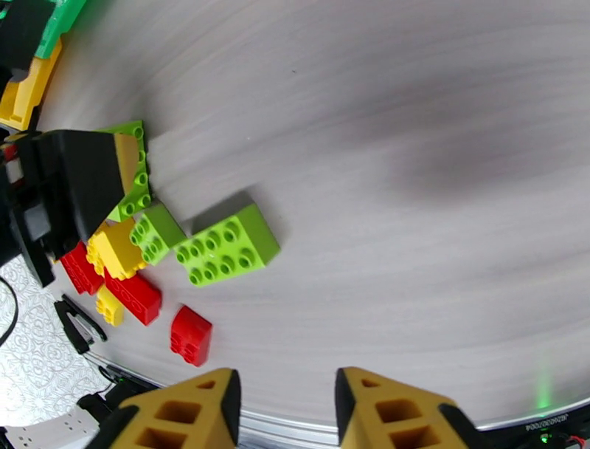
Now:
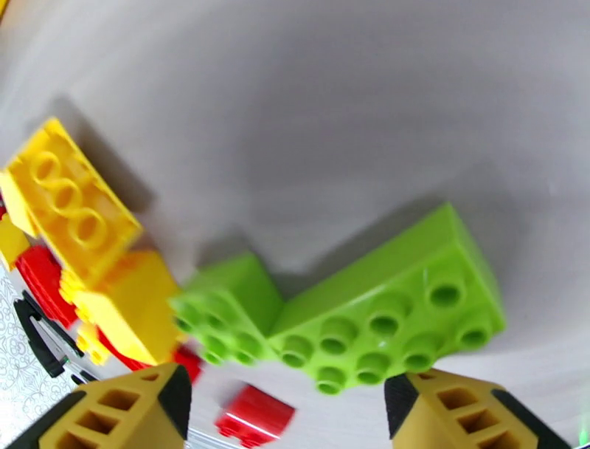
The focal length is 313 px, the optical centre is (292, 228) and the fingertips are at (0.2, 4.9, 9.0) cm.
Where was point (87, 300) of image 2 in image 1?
[97, 242]
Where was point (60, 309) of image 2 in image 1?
[87, 275]
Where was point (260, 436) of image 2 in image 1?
[193, 348]
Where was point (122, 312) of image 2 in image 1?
[111, 241]
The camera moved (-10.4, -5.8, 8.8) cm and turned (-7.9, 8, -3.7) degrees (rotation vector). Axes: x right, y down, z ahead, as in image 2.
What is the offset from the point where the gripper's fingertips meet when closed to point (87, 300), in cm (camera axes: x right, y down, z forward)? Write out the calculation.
Same point in image 1: (97, 242)
Lens distortion: too large to triangulate
Estimated depth ≈ 10.3 cm
Right of the camera ≈ -8.4 cm
Down from the camera ≈ 2.9 cm
From the fingertips = (right, down, depth) − fingertips = (-8.4, 2.9, 10.3) − (0.2, 4.9, 9.0) = (-8.6, -2.0, 1.3) cm
If I closed now, would that point be between the fingertips? no
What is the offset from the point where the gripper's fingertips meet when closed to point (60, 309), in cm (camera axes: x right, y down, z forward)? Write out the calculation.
Same point in image 1: (87, 275)
Lens distortion: too large to triangulate
Estimated depth ≈ 16.5 cm
Right of the camera ≈ -16.4 cm
Down from the camera ≈ 5.7 cm
From the fingertips = (right, down, depth) − fingertips = (-16.4, 5.7, 16.5) − (0.2, 4.9, 9.0) = (-16.6, 0.8, 7.5) cm
If I closed now, would that point be between the fingertips? no
